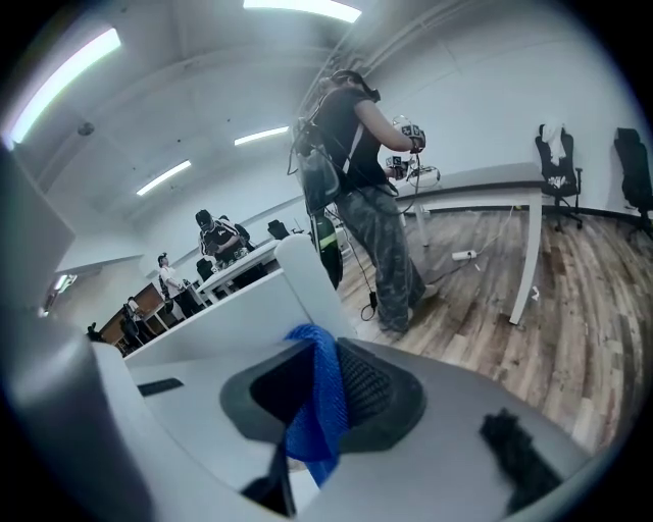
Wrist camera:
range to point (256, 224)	3980 millimetres
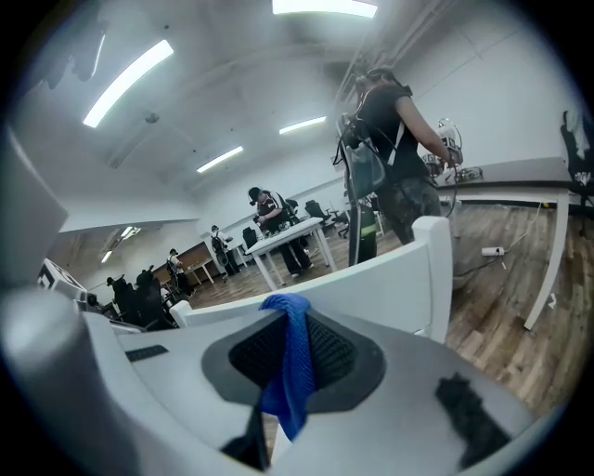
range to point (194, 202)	3915 millimetres
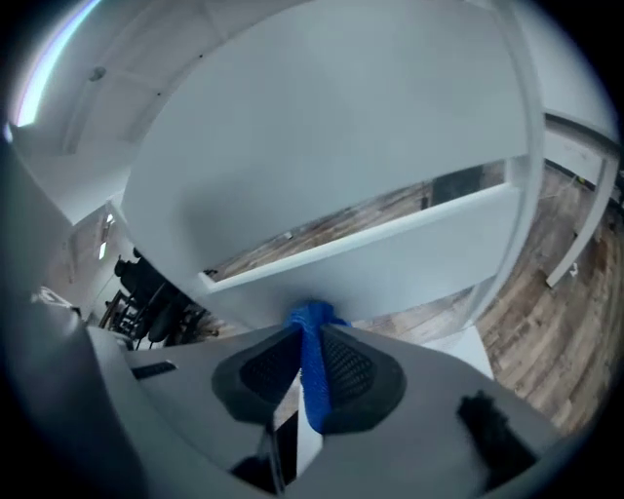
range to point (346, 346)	74 millimetres
